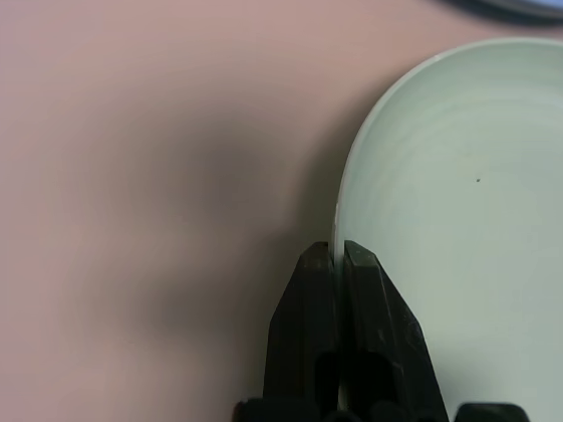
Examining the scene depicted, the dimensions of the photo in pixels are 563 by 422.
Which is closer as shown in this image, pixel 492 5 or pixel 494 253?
pixel 494 253

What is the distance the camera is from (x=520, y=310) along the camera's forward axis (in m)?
0.135

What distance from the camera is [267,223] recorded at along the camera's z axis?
0.145 meters

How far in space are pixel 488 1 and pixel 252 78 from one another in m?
0.107

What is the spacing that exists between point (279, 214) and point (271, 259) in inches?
0.66

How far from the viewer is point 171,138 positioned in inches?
5.77

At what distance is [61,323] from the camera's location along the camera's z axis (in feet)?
0.442

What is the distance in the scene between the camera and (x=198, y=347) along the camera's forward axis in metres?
0.137

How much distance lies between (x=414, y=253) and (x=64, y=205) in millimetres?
123

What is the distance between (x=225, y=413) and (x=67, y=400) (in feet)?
0.169

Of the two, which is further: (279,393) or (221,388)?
(221,388)

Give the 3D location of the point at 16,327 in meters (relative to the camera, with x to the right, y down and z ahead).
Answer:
(-0.088, 0.039, 0.134)

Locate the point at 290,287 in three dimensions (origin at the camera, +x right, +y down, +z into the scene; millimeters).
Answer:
(2, 18, 95)

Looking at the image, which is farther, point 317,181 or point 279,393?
point 317,181

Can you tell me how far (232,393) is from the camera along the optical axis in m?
0.136

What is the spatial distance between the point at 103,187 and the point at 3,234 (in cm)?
3.6

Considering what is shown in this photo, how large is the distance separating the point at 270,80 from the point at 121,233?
7.9cm

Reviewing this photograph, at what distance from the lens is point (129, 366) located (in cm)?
13.4

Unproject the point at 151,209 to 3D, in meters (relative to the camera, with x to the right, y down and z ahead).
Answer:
(-0.046, -0.001, 0.142)

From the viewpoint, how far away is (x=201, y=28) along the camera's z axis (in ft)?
0.504

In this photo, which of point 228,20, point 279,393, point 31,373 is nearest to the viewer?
point 279,393

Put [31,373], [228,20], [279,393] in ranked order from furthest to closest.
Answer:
[228,20] > [31,373] > [279,393]

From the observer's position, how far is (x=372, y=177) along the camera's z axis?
13.4 cm
